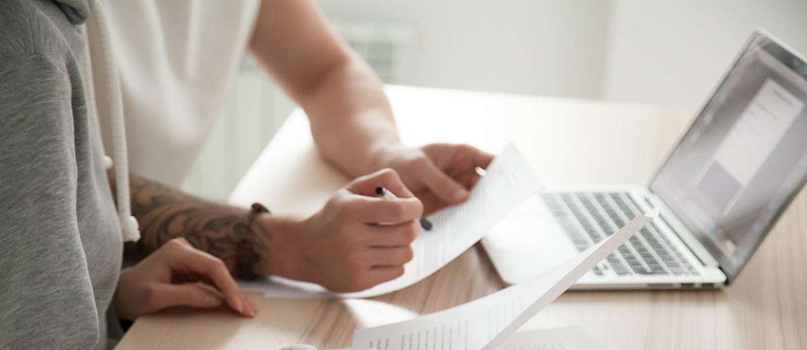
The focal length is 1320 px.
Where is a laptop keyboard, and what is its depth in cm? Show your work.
Pixel: (609, 220)
Edges: (543, 194), (697, 273)
Size in pixels = √((697 - 543)² + (273 - 194)²) = 173 px
Real size ≈ 16.9 cm
Distance from the camera = focal length × real size / size in pixels = 1320 × 16.9 / 173 = 128.9 cm
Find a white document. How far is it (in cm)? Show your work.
Pixel: (444, 231)
Edges: (267, 297), (539, 180)
Size in pixels = √((539 - 267)² + (297 - 180)²) = 296 px
Real size ≈ 27.5 cm
Distance from the camera = focal length × real size / size in pixels = 1320 × 27.5 / 296 = 122.6 cm
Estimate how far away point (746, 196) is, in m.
1.231
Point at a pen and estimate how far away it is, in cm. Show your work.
Pixel: (393, 196)
Edges: (375, 188), (431, 228)
Size in pixels = √((431 - 375)² + (228 - 188)²) = 69 px
Real size ≈ 6.3 cm
Distance from the camera = focal length × real size / size in pixels = 1320 × 6.3 / 69 = 120.5 cm
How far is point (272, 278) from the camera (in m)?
1.232
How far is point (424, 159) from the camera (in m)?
1.337
